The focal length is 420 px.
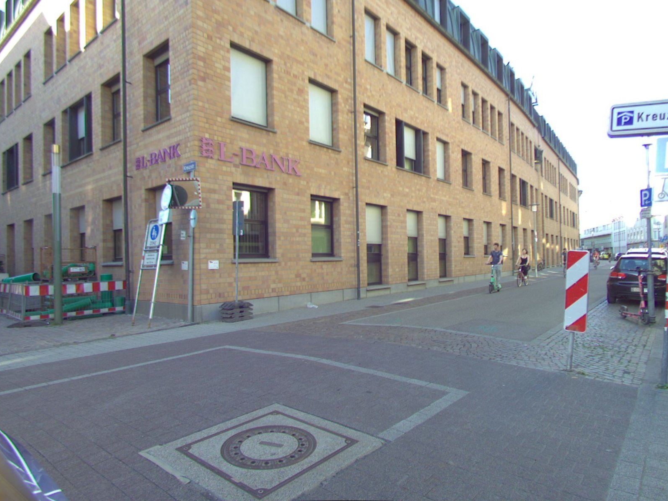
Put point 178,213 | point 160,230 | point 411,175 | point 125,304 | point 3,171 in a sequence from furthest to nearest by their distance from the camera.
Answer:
point 3,171
point 411,175
point 125,304
point 178,213
point 160,230

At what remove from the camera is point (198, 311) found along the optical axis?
10369 millimetres

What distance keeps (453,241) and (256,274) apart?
12982 millimetres

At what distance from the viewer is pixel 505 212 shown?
28.1m

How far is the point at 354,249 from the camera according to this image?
1513 cm

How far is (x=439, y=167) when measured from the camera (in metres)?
21.3

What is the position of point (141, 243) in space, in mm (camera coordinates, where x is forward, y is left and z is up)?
(12206, 5528, 199)

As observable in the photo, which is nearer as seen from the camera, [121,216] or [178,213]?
[178,213]

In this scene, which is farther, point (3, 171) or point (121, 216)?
point (3, 171)

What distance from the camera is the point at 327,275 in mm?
14036

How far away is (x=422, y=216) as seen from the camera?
1925 centimetres

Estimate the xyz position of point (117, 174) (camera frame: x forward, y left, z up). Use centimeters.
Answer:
(1324, 673, 231)

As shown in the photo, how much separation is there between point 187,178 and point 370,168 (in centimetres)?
757

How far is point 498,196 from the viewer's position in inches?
1068

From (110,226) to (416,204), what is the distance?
39.9 feet

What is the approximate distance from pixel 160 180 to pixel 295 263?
14.5 feet

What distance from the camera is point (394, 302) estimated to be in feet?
48.7

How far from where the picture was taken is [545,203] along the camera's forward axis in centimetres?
4164

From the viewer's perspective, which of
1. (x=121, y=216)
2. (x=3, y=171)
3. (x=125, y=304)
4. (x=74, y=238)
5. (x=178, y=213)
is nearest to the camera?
(x=178, y=213)

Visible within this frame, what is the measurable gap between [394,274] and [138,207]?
32.0 feet

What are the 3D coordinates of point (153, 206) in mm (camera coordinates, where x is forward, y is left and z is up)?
(12287, 5224, 1248)

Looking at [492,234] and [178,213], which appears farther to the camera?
[492,234]

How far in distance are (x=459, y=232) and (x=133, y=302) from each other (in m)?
16.1
